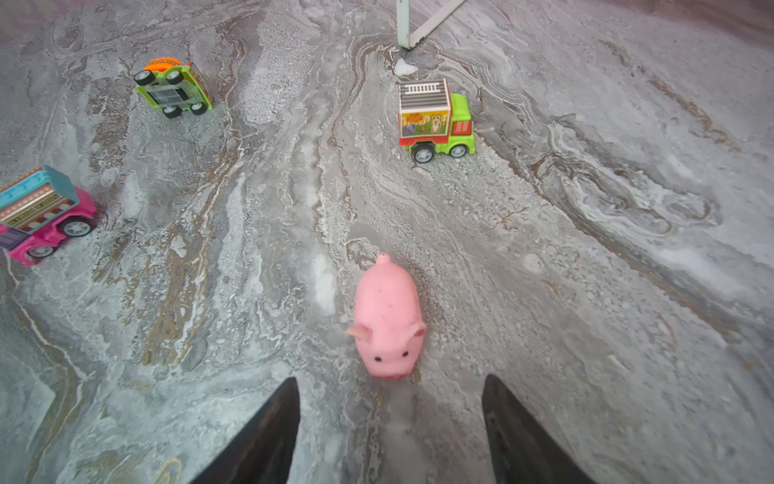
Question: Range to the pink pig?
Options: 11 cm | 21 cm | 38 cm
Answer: 11 cm

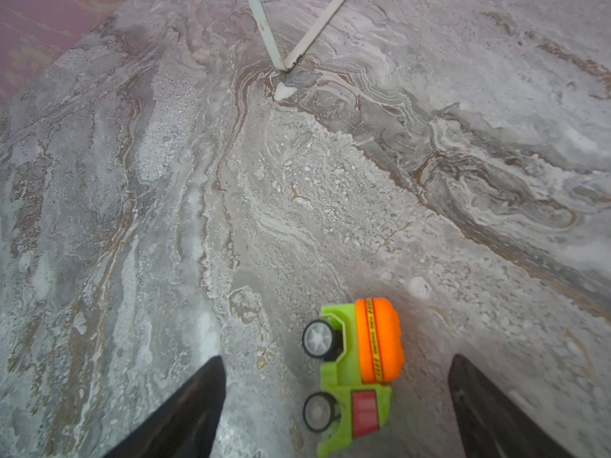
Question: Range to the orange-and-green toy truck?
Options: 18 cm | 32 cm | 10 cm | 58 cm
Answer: 10 cm

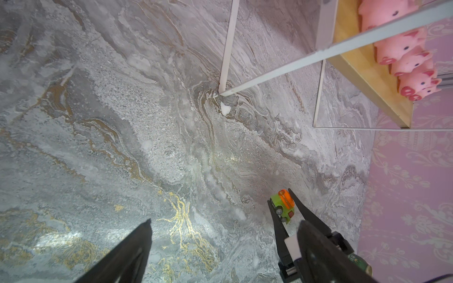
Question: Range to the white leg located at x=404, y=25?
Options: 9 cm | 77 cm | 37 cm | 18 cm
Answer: 9 cm

